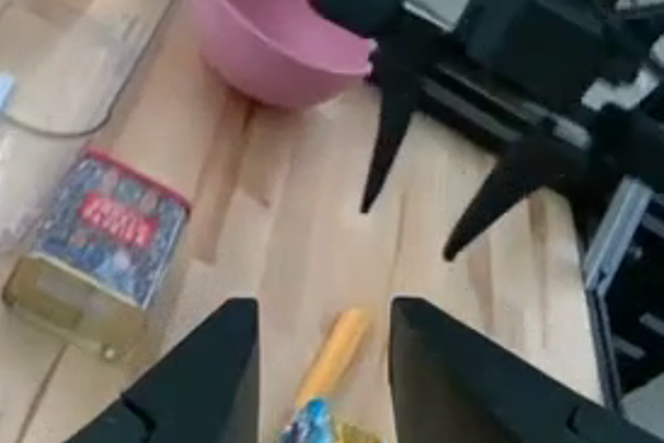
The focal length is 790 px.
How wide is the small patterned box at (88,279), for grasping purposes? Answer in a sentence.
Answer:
Edge to edge, the small patterned box at (88,279) spans 6.3 cm.
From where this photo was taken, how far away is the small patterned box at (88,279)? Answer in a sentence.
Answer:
The small patterned box at (88,279) appears at a camera distance of 35.4 cm.
